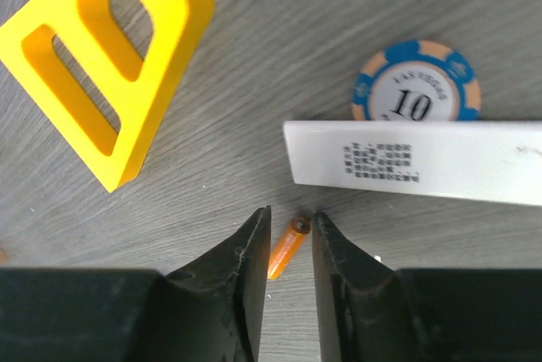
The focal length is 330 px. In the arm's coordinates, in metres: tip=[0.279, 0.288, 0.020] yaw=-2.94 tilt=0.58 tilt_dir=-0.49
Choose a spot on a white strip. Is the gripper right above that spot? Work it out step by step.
White strip: pixel (540, 164)
Going straight down, the gripper lands at: (296, 212)
Offset right in the image ≈ 0.084 m
Offset up in the image ≈ 0.045 m
Image right, in the arm's axes = (cos(yaw), sin(yaw)) = (cos(-2.94), sin(-2.94)) = (-0.980, -0.200)
Image up, in the arm's axes = (-sin(yaw), cos(yaw)) = (0.200, -0.980)
Move = offset right * image right + offset up * image up = 0.084 * (-0.980, -0.200) + 0.045 * (0.200, -0.980) = (-0.073, -0.061) m
Target = tip + move = (0.279, 0.288) + (-0.073, -0.061) = (0.206, 0.227) m
Distance to move = sqrt((-0.073)^2 + (-0.061)^2) = 0.095 m
Lined up (within 0.02 m)? 0.095 >= 0.02, so no
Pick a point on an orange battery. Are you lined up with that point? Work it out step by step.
Orange battery: pixel (293, 237)
Going straight down, the gripper lands at: (296, 212)
Offset right in the image ≈ 0.002 m
Offset up in the image ≈ -0.009 m
Image right, in the arm's axes = (cos(yaw), sin(yaw)) = (cos(-2.94), sin(-2.94)) = (-0.980, -0.200)
Image up, in the arm's axes = (-sin(yaw), cos(yaw)) = (0.200, -0.980)
Move = offset right * image right + offset up * image up = 0.002 * (-0.980, -0.200) + (-0.009) * (0.200, -0.980) = (-0.004, 0.008) m
Target = tip + move = (0.279, 0.288) + (-0.004, 0.008) = (0.275, 0.296) m
Distance to move = sqrt((-0.004)^2 + 0.008^2) = 0.009 m
Lined up (within 0.02 m)? 0.009 < 0.02, so yes
